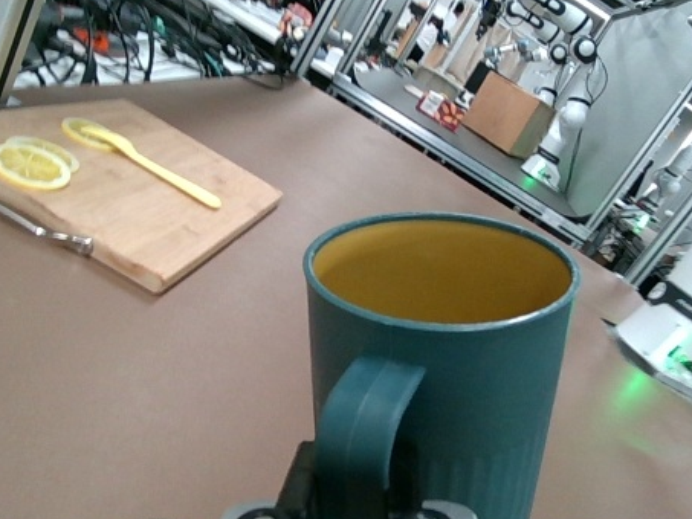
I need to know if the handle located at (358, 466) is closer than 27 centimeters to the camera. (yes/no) yes
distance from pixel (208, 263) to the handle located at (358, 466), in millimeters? I'd say 462 millimeters.
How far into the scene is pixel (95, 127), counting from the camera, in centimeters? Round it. 64 centimeters from the camera.
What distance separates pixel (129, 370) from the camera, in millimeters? The depth is 399 millimeters.
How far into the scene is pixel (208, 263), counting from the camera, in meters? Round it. About 0.57 meters.
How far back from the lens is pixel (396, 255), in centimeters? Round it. I'd say 21 centimeters.
